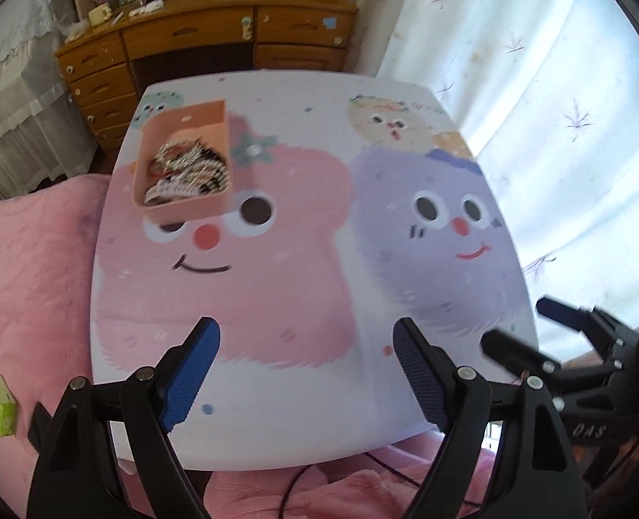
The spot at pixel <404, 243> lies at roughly 13.9 in from the camera.
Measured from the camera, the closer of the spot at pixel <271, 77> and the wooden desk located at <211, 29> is the spot at pixel <271, 77>.
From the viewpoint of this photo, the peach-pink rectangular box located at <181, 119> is 13.2 in away.
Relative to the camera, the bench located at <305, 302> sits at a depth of 11.9 in.
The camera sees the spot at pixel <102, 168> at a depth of 39.3 in.
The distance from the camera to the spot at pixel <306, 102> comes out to 16.8 in.
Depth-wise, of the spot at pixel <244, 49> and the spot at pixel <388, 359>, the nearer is the spot at pixel <388, 359>.
